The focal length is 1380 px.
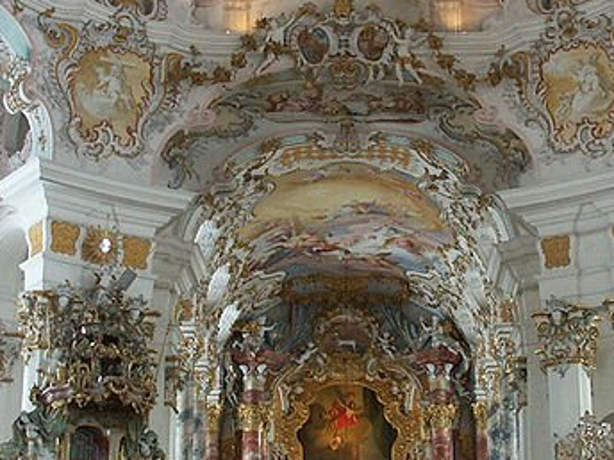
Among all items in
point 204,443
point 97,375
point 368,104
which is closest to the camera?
point 97,375

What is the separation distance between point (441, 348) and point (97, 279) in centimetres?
1691

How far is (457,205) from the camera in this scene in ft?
74.6

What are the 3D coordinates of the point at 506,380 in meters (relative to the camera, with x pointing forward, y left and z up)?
(23.85, -3.46, -2.62)

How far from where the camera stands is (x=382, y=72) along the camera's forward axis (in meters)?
19.3

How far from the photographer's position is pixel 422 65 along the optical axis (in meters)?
19.2

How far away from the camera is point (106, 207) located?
60.9ft

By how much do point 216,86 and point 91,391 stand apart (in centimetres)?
484

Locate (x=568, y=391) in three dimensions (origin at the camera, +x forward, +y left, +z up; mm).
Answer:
(17752, -3395, -2095)

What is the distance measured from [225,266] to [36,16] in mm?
9071

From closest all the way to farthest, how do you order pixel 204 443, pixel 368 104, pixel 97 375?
1. pixel 97 375
2. pixel 368 104
3. pixel 204 443

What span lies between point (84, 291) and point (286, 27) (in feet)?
14.9

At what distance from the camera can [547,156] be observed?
741 inches

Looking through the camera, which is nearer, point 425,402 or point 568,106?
point 568,106

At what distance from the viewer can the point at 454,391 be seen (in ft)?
110

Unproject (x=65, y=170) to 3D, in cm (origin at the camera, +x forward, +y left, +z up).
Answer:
(1824, 314, 77)

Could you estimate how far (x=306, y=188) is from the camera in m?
24.7

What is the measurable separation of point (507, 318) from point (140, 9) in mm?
7860

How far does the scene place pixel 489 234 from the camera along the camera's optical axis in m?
22.1

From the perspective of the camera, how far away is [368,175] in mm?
23744

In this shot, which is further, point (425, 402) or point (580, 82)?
point (425, 402)

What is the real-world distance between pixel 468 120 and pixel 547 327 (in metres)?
3.69

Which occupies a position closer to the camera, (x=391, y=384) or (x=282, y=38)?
(x=282, y=38)
